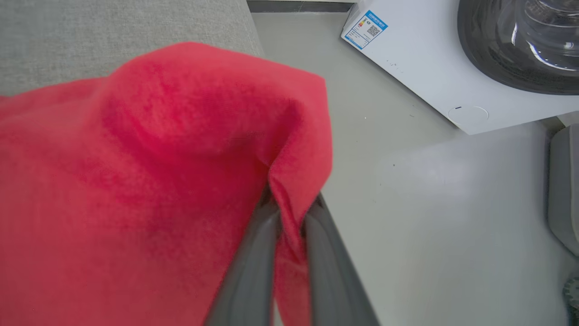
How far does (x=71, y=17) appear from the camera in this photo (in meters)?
0.134

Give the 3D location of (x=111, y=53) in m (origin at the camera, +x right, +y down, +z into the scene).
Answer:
(-0.116, -0.070, 0.140)

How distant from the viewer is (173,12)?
0.168 metres

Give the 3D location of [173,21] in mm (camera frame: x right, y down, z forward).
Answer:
(-88, -106, 167)

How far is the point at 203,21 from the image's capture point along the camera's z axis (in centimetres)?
18.1

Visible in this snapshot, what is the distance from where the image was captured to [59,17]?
131 mm

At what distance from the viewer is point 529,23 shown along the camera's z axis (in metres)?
0.358

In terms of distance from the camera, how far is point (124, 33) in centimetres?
14.6

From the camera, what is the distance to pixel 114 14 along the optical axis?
5.75 inches

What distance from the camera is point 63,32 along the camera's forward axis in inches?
5.14

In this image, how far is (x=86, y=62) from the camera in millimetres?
132
